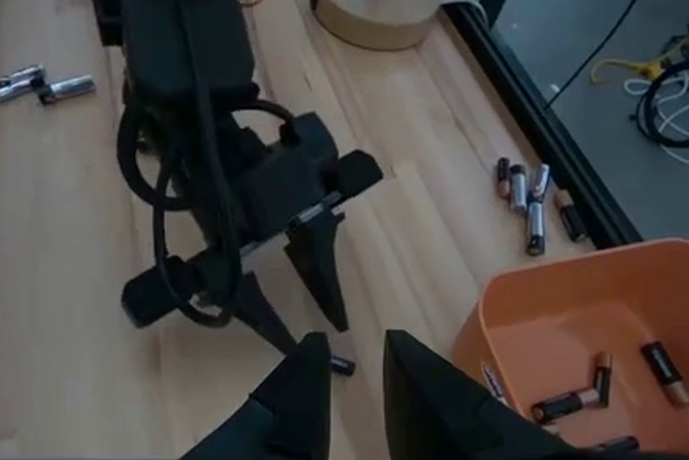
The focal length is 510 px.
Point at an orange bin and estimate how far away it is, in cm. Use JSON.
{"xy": [612, 300], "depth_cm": 41.6}
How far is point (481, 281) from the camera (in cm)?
42.0
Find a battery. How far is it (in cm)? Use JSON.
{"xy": [655, 354], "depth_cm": 39.4}
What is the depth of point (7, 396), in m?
0.324
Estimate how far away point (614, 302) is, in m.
0.417
